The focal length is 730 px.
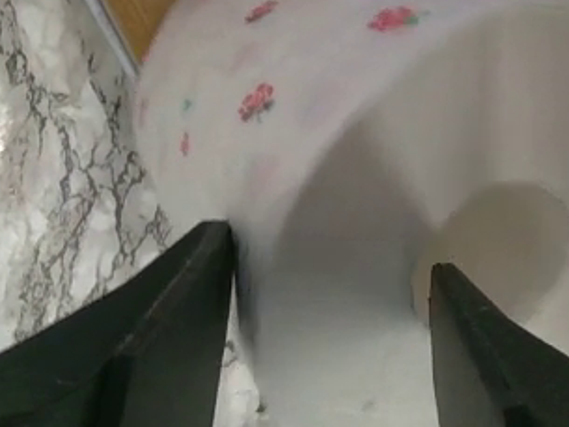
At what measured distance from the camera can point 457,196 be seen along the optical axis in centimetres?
14.3

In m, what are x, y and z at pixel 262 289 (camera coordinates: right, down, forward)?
(-0.004, 0.014, 0.137)

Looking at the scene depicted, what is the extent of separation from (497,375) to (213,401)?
0.151ft

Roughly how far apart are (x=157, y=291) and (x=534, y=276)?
0.308ft

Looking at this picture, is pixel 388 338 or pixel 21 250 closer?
pixel 388 338

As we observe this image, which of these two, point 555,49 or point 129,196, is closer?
point 555,49

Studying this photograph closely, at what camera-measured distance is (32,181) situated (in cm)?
23.8

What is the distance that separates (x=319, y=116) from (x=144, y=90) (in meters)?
0.094

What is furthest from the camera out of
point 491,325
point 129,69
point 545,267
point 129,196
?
point 129,196

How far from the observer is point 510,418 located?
71 mm

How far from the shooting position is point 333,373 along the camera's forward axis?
148 mm

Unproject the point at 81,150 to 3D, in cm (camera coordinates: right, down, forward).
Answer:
(-6.4, -2.0, 24.0)

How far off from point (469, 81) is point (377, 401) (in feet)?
0.230

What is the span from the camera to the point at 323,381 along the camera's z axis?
0.148 m

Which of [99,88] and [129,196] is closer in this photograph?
[99,88]

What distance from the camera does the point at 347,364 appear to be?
0.489 ft

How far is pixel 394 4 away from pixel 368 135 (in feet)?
0.111

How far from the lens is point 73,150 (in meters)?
0.240

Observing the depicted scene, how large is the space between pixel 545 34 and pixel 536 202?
37 mm

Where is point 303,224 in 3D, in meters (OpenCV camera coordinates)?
(0.004, 0.002, 0.134)

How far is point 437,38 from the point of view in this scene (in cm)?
13.1

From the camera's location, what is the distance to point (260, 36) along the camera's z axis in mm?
170

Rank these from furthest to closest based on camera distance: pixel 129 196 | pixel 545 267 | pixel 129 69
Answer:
pixel 129 196 → pixel 129 69 → pixel 545 267
